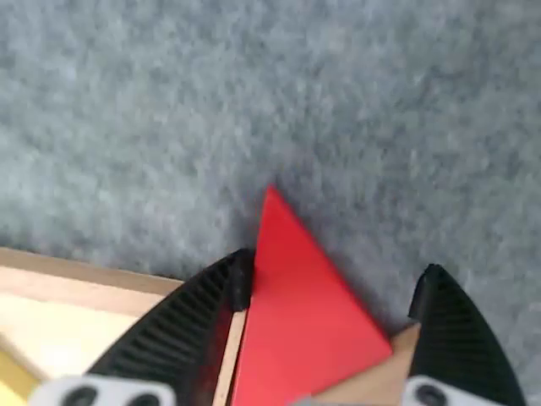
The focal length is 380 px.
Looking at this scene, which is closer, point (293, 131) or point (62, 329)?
point (293, 131)

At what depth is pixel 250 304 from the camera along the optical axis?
122mm

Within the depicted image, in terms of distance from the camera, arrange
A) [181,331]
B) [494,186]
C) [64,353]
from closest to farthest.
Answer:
[181,331] → [494,186] → [64,353]

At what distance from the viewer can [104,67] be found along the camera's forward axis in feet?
0.328

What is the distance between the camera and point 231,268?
0.110 m

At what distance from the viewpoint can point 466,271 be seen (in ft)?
0.395

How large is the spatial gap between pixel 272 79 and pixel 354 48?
0.072 feet

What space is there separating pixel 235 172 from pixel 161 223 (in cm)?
2.8

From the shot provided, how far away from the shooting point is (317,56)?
0.098m

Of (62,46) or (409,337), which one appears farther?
(409,337)

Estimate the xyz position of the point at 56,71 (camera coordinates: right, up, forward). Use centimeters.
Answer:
(-5.5, 3.3, 10.1)

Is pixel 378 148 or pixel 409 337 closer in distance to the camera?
pixel 378 148

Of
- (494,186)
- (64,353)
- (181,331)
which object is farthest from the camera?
(64,353)

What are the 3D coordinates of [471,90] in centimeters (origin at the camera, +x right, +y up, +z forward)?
(5.4, 2.8, 10.1)

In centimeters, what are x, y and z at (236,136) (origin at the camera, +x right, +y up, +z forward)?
(-0.8, 1.7, 10.6)

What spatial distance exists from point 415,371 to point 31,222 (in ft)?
0.368

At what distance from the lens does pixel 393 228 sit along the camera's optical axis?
11.6 centimetres

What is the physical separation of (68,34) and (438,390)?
116mm

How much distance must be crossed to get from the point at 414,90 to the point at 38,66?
98 mm

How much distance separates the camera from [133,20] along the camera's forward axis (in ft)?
0.315

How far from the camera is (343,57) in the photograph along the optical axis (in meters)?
0.098

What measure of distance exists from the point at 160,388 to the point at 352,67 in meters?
0.086

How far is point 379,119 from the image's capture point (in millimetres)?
104
